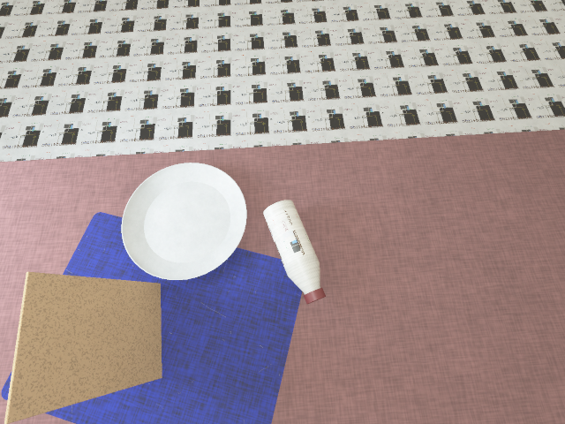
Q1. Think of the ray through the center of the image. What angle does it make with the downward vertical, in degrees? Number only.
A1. 21

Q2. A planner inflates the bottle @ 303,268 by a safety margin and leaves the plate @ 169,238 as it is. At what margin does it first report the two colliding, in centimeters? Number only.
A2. 2.8

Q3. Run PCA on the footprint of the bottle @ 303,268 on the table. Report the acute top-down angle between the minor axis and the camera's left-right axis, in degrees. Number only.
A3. 21

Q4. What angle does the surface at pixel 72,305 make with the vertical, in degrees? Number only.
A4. 22

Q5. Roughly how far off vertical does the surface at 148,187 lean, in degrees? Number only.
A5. 60

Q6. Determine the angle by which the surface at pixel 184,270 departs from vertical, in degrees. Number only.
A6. 62

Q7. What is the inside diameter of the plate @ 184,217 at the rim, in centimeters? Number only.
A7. 20.0

